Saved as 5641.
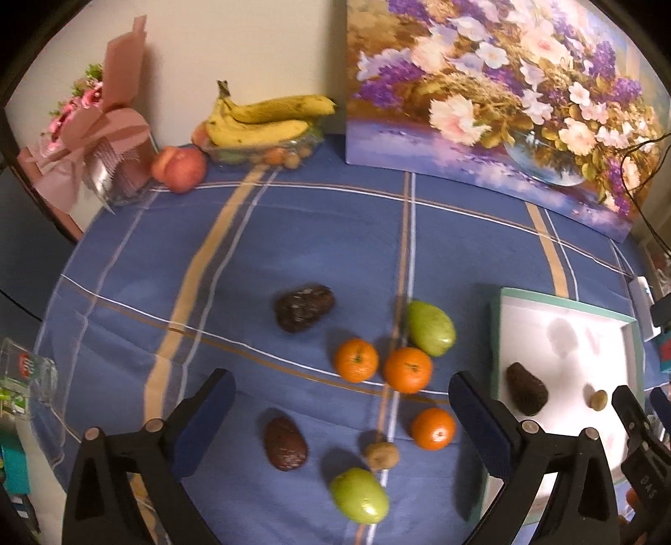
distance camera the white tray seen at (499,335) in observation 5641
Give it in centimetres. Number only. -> 19.3
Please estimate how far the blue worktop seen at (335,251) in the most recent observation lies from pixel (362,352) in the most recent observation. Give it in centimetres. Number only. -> 11.7
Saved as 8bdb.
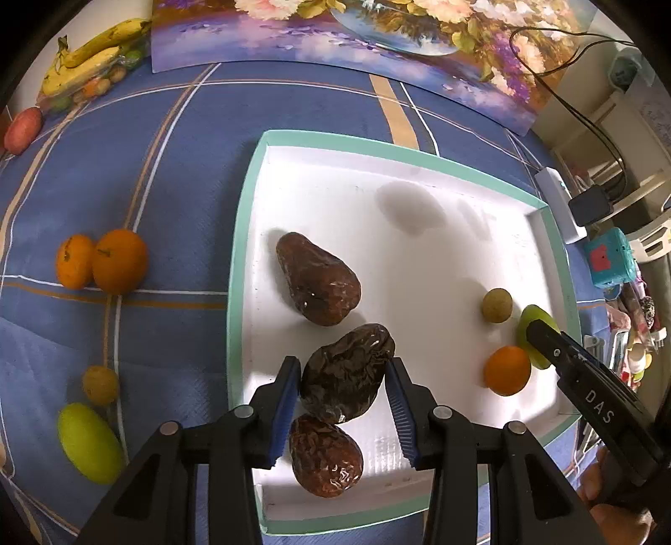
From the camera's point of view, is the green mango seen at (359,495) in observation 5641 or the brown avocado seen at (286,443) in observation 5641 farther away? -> brown avocado
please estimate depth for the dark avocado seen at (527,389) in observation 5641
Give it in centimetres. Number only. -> 17.0
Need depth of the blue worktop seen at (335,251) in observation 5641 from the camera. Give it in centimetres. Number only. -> 26.8
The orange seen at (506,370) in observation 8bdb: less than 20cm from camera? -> Yes.
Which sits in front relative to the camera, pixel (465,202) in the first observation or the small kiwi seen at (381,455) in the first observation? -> small kiwi seen at (381,455) in the first observation
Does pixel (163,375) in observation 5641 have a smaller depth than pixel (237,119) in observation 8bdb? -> No.
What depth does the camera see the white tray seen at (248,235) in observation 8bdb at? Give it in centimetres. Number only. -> 12.4
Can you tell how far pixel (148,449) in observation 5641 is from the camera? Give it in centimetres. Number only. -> 4.9
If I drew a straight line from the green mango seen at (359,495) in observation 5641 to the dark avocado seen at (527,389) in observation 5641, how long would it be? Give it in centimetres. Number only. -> 16.4
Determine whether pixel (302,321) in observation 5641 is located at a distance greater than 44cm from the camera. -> No.
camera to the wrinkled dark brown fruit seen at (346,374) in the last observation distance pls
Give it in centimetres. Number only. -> 10.9
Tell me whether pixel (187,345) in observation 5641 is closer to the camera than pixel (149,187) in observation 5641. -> Yes.
